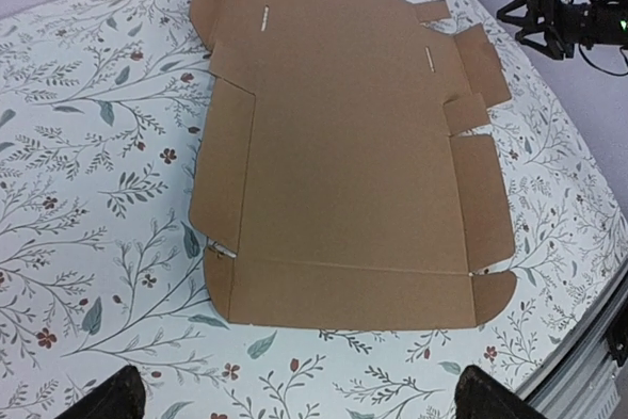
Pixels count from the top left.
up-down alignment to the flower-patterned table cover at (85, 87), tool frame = 6.1 centimetres up
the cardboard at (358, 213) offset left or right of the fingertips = 5.9 centimetres right
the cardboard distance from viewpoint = 36.5 centimetres
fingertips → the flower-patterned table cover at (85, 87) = 39.9 centimetres
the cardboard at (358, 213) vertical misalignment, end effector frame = 7.4 centimetres down
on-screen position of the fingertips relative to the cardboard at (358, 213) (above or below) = below
